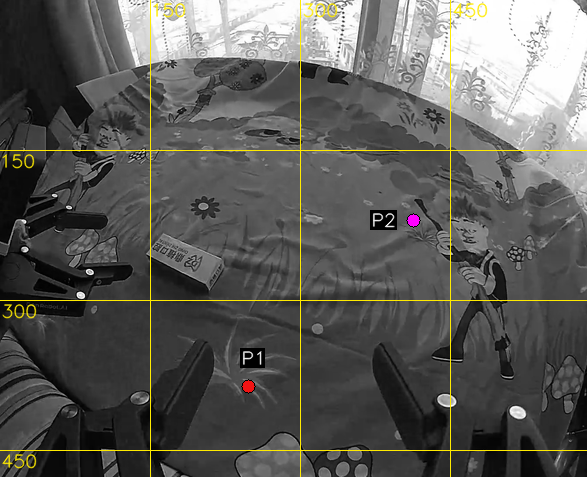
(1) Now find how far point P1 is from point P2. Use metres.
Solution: around 0.263 m
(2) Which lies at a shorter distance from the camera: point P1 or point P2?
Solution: point P1
